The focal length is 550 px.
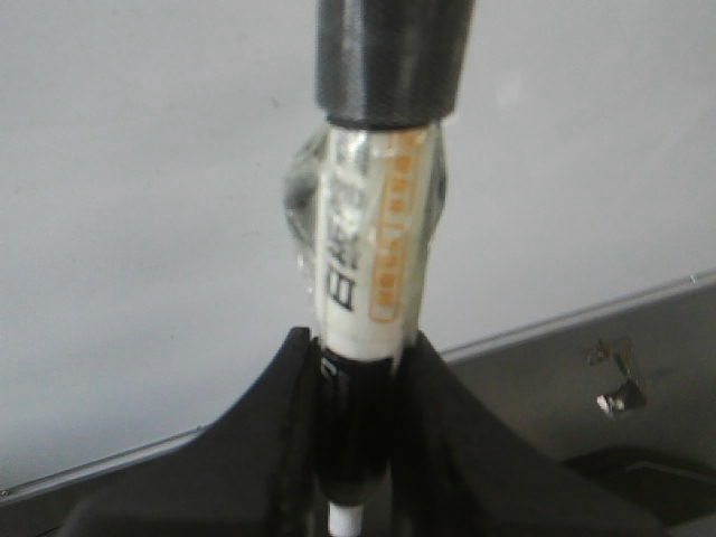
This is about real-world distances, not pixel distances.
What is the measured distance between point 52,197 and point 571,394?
100.6 centimetres

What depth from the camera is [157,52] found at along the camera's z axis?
7.52 inches

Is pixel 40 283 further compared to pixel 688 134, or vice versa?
pixel 688 134

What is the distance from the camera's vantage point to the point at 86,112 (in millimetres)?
200

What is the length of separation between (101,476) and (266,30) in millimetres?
312

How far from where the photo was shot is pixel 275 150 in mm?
229

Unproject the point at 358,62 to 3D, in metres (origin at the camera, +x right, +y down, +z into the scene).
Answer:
(0.000, -0.023, 0.069)

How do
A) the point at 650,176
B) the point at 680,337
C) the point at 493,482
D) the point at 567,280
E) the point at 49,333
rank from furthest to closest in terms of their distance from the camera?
1. the point at 680,337
2. the point at 567,280
3. the point at 650,176
4. the point at 49,333
5. the point at 493,482

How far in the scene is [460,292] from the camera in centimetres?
32.8

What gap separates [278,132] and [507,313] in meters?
0.21

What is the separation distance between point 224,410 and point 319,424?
273 millimetres

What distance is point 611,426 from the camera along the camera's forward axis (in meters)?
1.01

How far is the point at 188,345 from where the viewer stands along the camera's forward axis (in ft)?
0.99

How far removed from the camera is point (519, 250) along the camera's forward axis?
12.33 inches

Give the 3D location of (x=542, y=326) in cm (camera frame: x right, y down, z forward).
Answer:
(12.5, 5.6, 37.6)

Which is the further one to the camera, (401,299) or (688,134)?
(688,134)

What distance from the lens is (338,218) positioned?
0.08m

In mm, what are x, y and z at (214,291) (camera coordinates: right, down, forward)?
(-73, 24, 277)

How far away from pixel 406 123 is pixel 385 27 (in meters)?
0.01

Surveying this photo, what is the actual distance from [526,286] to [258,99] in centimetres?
20.9

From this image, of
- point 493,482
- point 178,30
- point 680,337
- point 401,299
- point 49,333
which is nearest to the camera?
point 493,482

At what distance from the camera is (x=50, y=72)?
188 millimetres

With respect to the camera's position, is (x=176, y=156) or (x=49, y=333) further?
(x=49, y=333)
